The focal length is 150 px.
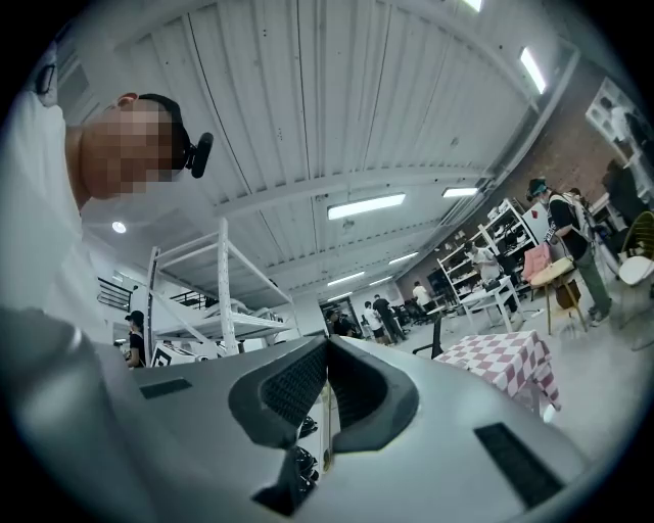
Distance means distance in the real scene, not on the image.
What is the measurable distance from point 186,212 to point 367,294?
5288mm

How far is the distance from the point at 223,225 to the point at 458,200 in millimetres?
4926

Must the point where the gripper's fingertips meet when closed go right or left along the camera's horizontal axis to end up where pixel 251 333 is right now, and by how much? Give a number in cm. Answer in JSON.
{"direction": "left", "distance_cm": 75.4}

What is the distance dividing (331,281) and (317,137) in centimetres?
396.5

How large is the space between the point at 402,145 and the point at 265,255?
115.37 inches

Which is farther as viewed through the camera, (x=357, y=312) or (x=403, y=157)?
(x=357, y=312)

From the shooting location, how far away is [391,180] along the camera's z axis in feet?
6.247

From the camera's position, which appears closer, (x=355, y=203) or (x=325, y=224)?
(x=355, y=203)

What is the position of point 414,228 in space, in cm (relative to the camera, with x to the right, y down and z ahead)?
(237.4, -88.6, 390.6)

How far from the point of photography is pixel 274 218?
2.172m

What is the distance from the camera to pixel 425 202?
10.018ft

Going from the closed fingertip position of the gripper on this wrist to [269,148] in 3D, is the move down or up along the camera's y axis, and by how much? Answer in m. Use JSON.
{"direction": "up", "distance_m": 1.170}

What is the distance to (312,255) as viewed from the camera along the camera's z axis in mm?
3524

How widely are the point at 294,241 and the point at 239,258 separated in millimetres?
1948

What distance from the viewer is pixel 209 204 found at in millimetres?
1545

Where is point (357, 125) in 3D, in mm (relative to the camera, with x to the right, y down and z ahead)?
(303, -1425, 1307)

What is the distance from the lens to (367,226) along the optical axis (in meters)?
3.213

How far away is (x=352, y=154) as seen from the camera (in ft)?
5.352

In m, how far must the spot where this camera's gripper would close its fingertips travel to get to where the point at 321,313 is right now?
5.495

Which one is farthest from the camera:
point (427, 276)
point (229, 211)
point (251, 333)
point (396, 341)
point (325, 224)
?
point (427, 276)

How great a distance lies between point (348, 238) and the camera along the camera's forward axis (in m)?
3.428

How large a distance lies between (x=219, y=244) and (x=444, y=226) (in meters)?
5.709

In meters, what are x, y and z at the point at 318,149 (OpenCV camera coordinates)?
(-0.108, -1.205, 1.471)

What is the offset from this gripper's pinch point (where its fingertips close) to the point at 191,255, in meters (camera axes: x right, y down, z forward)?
(-0.838, -0.081, 0.667)

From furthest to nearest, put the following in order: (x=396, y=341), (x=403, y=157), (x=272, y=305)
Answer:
(x=396, y=341) → (x=272, y=305) → (x=403, y=157)

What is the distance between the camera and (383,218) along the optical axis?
3.123 m

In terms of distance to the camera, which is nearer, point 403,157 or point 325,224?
point 403,157
